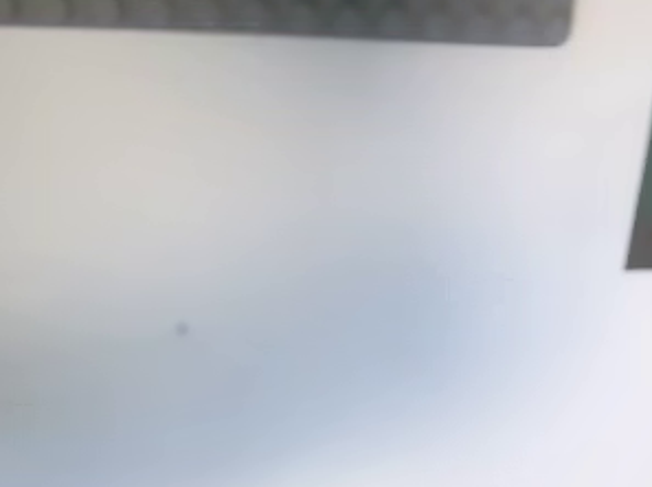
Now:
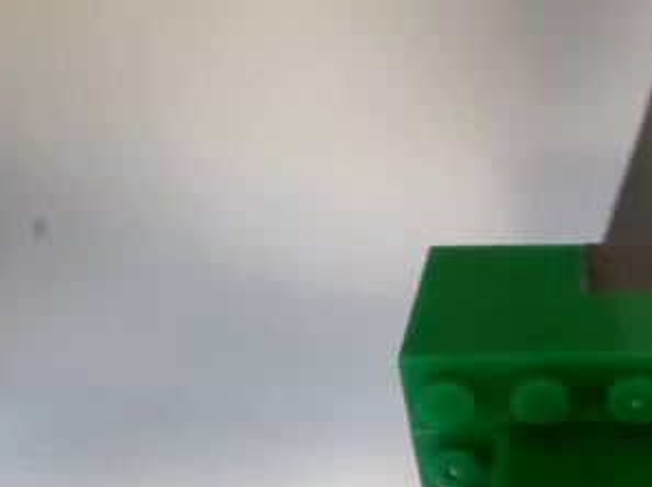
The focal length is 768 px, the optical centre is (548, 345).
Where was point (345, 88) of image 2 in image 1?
[427, 162]
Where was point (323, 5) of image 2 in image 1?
[406, 104]
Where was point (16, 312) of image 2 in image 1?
[174, 403]
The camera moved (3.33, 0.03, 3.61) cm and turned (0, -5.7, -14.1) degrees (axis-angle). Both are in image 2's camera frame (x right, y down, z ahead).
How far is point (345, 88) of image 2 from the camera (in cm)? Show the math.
In image 1: (427, 162)
Lens distortion: small
Without the rotation = (427, 162) rotated by (0, 5.7, 14.1) degrees = (551, 149)
Parallax in x = 551 − 345 = 206 px
Pixels from centre = 551 − 548 = 3 px
Depth = (focal length × move right − pixels from centre × move ahead) ÷ parallax = (768 × 3.33 − 3 × 3.61) ÷ 206 = (2557.44 − 10.83) ÷ 206 = 2546.61 ÷ 206 = 12.4 cm
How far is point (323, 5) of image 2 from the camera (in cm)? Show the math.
In image 1: (406, 104)
Lens distortion: small
Without the rotation = (406, 104) rotated by (0, 5.7, 14.1) degrees = (545, 88)
Parallax in x = 545 − 323 = 222 px
Pixels from centre = 545 − 548 = -3 px
Depth = (focal length × move right − pixels from centre × move ahead) ÷ parallax = (768 × 3.33 − (-3) × 3.61) ÷ 222 = (2557.44 − (-10.83)) ÷ 222 = 2568.27 ÷ 222 = 11.6 cm
